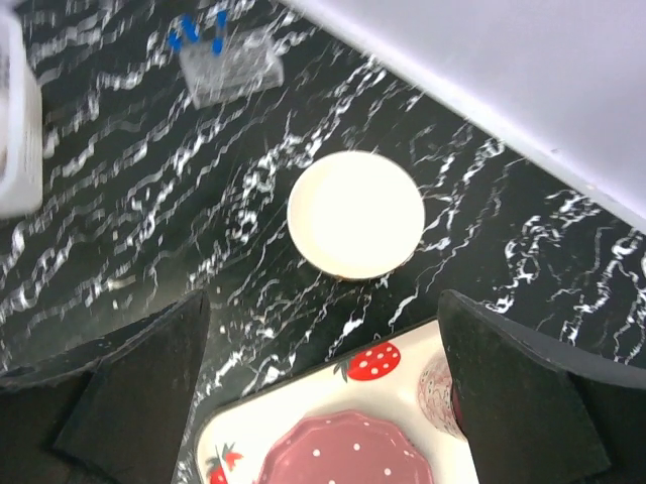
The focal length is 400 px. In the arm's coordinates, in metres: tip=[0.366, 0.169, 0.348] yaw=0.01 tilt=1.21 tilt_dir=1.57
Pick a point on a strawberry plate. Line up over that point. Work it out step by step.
Strawberry plate: at (370, 385)
Where the gripper would land: (314, 356)
Error right in the image ≈ 0.065 m
Error up in the image ≈ -0.033 m
Image right, in the arm's axes = (cos(yaw), sin(yaw)) = (cos(0.01), sin(0.01)) = (1.000, 0.010)
Image up, in the arm's axes = (-sin(yaw), cos(yaw)) = (-0.010, 1.000)
Move = error right * image right + error up * image up = 0.065 * (1.000, 0.010) + (-0.033) * (-0.010, 1.000) = (0.065, -0.032) m
Goal = tip + move = (0.366, 0.169) + (0.065, -0.032) = (0.431, 0.137) m
Distance to move = sqrt(0.065^2 + (-0.032)^2) = 0.072 m
Lined up before the move (within 0.02 m)? 0.072 >= 0.02, so no
